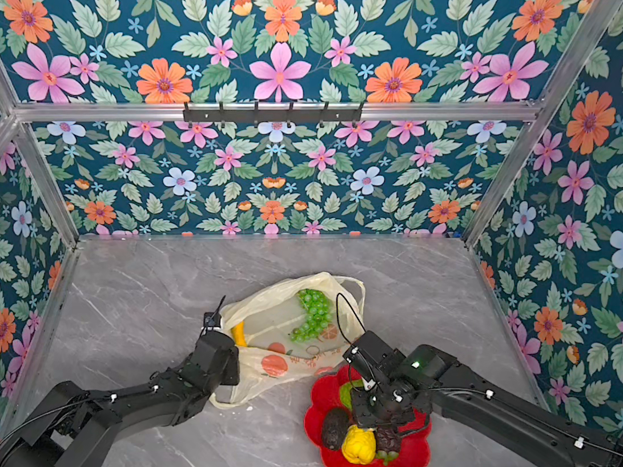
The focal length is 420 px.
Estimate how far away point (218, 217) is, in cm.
121.8
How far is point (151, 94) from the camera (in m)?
0.93
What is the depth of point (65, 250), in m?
1.25
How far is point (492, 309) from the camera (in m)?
1.12
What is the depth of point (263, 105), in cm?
95.6
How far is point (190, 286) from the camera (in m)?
1.13
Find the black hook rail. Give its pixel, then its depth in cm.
(254, 116), 93.7 cm
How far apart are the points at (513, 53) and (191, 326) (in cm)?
92.6
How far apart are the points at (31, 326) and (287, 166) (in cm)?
78.0
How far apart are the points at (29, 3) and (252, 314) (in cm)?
75.4
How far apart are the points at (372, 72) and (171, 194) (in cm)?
58.4
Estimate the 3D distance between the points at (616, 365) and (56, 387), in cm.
96.7
